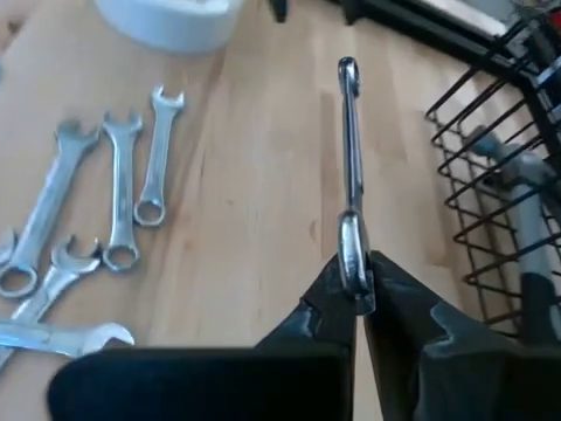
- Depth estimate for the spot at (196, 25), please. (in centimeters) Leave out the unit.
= 28.8
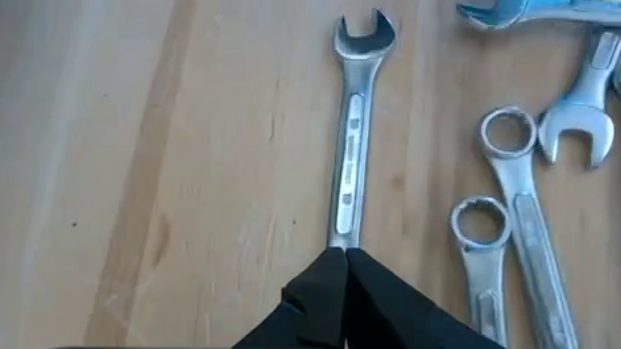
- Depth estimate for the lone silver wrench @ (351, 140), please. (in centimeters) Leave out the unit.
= 14.9
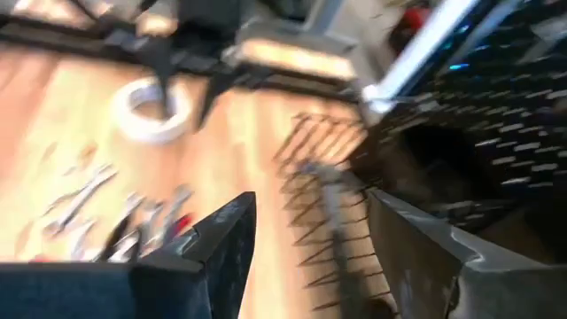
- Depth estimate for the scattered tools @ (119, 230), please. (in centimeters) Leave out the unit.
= 38.0
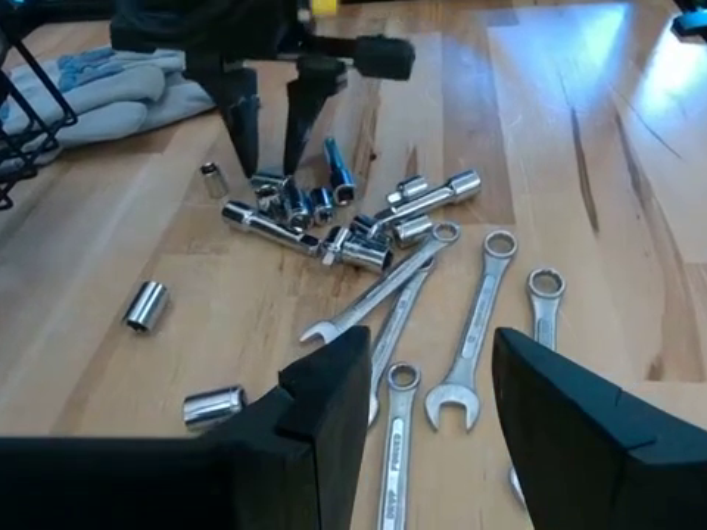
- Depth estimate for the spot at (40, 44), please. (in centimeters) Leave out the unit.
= 56.9
